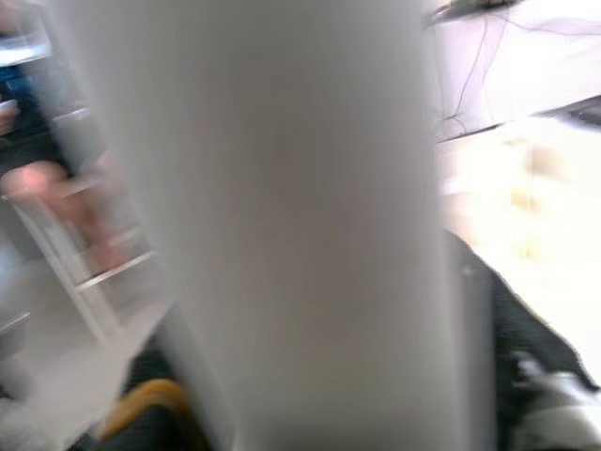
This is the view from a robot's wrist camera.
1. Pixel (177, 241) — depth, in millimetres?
Depth: 62 millimetres.
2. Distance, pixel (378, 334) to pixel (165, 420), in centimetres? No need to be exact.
roughly 4 centimetres
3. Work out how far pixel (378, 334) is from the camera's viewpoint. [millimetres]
That's 60 millimetres.
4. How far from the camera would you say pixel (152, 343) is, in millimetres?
It's about 72 millimetres away.
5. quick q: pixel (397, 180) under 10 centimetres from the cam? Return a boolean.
true
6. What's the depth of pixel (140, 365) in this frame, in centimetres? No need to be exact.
I'd estimate 7 centimetres.
